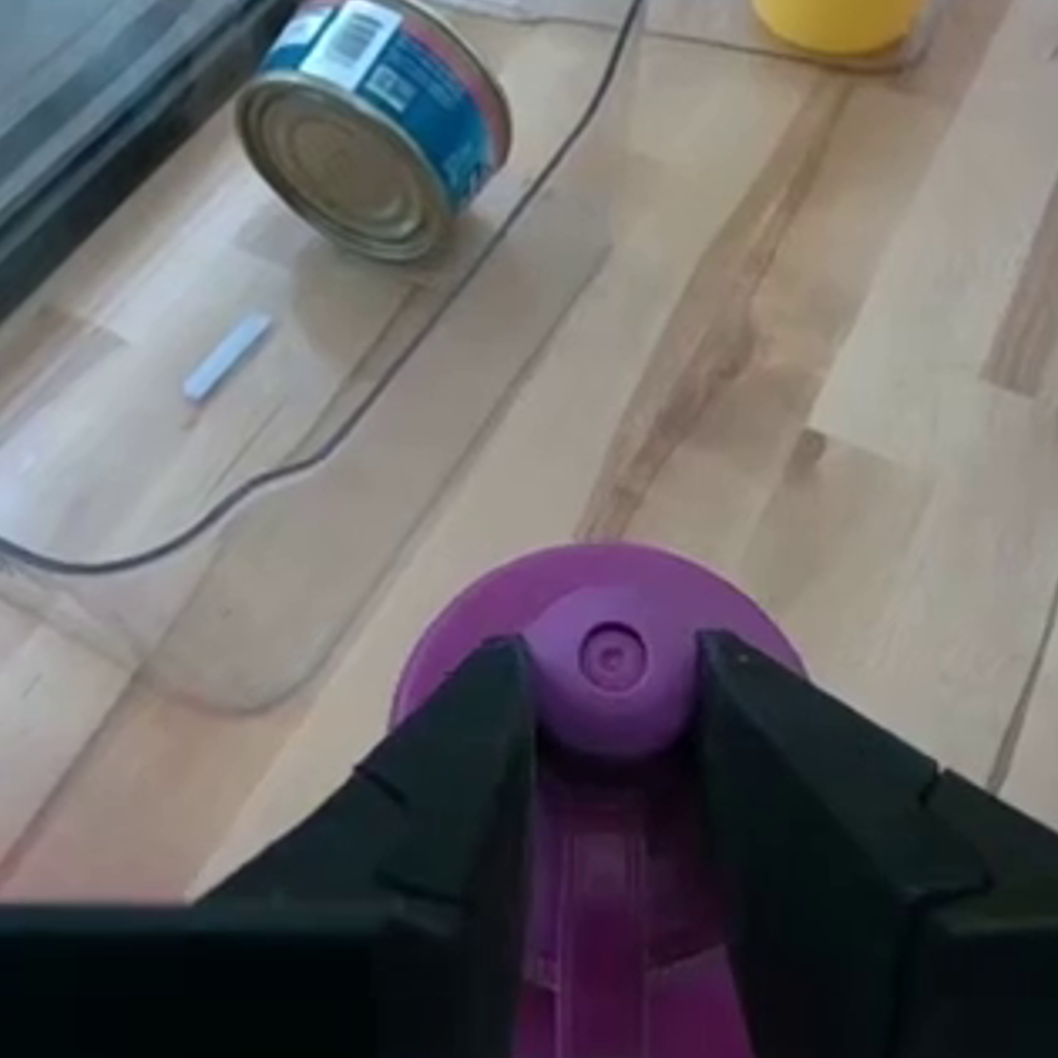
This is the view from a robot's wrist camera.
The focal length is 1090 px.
Is the can small enough across to fit a 5 cm opening? Yes or no?
No
